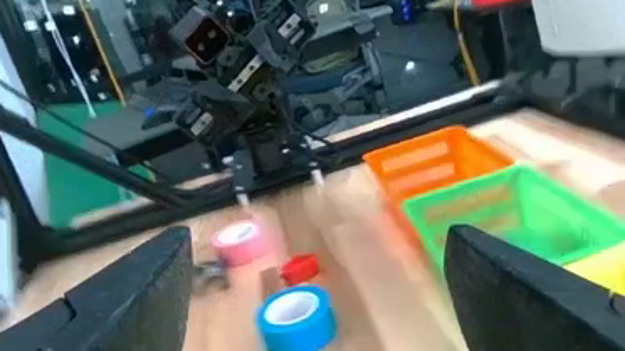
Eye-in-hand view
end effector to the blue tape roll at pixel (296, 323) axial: 24.1 cm.
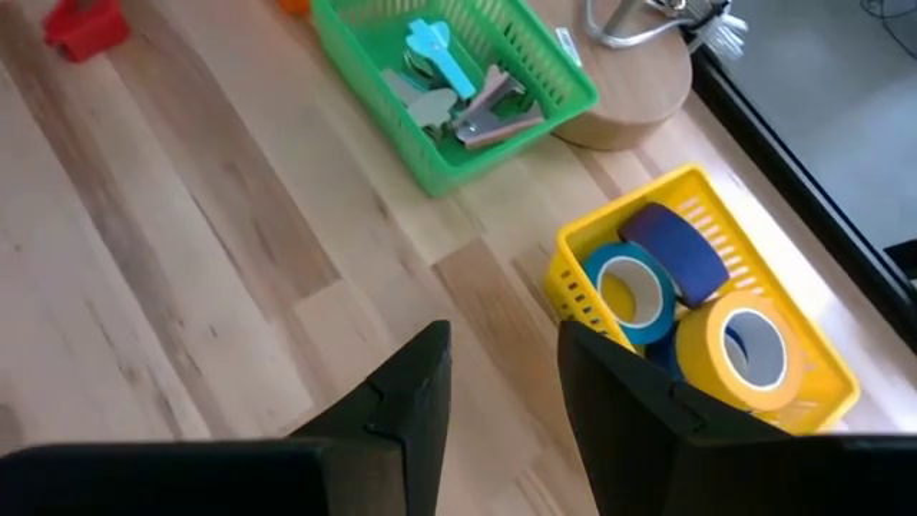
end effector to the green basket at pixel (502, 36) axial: 23.2 cm.
